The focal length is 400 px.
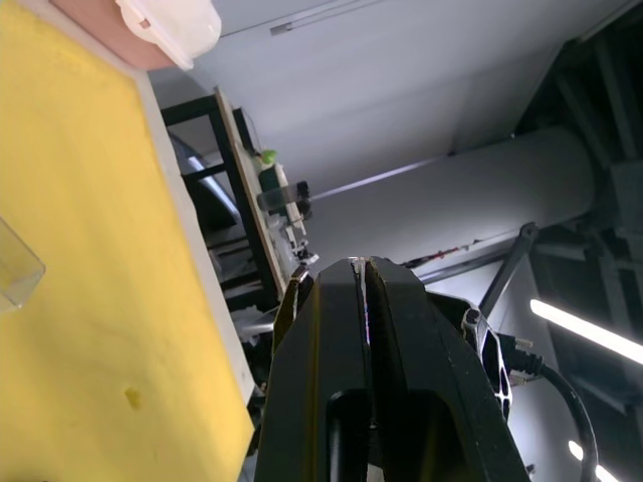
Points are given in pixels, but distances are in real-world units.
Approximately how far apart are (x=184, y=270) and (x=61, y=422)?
0.31 m

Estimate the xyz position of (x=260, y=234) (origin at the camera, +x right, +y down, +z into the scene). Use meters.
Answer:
(-0.204, -0.013, 1.365)

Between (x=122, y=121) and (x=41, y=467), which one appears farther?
(x=122, y=121)

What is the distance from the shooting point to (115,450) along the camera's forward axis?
26.8 cm

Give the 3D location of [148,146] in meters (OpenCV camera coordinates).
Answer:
(-0.231, -0.124, 0.528)

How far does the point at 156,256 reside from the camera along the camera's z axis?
447 mm

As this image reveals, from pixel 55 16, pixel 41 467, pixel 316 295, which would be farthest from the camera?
pixel 55 16

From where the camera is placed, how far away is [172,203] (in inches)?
22.18

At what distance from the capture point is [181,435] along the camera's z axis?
366 millimetres

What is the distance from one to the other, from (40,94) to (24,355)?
0.22m

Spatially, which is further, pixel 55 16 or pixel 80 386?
pixel 55 16

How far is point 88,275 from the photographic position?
305 mm

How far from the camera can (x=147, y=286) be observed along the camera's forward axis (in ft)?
1.30

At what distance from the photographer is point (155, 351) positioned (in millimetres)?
369

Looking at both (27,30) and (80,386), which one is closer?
(80,386)

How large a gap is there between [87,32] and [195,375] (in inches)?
16.06

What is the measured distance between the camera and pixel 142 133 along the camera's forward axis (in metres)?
0.52

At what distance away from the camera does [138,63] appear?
0.56 meters

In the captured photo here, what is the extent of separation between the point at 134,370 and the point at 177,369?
8.5cm

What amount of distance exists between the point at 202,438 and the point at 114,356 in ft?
0.54

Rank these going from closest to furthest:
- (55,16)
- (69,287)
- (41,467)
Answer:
1. (41,467)
2. (69,287)
3. (55,16)

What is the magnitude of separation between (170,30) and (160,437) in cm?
48.6

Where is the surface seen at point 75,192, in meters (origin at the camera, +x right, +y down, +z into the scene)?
(-0.203, -0.038, 0.326)
